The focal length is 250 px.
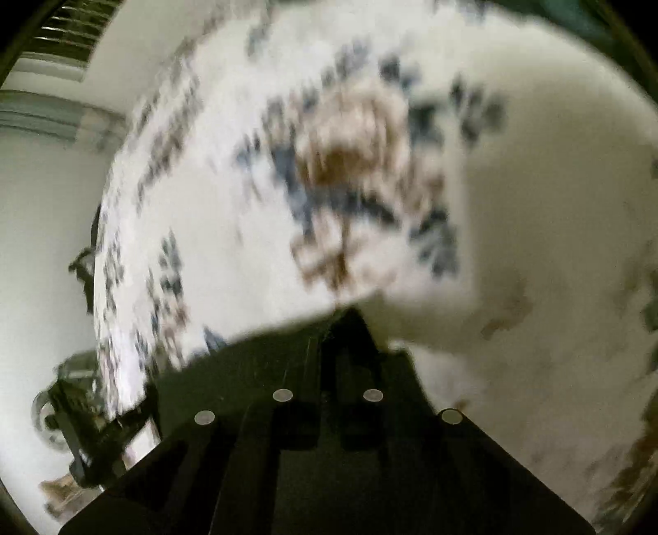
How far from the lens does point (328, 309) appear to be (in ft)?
0.556

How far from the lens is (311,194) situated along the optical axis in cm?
18.1

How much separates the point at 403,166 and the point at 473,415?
0.161 meters

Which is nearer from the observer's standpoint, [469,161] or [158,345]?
[469,161]

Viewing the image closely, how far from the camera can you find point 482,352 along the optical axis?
120 mm

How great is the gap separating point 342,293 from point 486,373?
104 mm

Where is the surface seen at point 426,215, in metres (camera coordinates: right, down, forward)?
(0.059, -0.037, 0.140)

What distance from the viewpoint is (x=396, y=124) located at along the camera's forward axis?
0.149 metres

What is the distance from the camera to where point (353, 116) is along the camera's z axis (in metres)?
0.166

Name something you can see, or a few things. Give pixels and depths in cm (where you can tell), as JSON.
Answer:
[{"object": "floral blanket", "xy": [329, 185], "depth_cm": 17.3}, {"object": "pale floor", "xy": [37, 247]}]

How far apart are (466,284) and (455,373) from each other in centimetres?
5.2

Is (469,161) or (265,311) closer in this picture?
(469,161)

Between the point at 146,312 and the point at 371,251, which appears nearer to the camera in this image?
the point at 371,251

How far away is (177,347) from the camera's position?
271 mm

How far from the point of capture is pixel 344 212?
0.167m

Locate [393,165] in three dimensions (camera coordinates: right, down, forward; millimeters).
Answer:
(44, -73, 150)

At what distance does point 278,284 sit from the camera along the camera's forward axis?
0.629 feet

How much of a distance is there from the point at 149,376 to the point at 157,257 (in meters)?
0.206
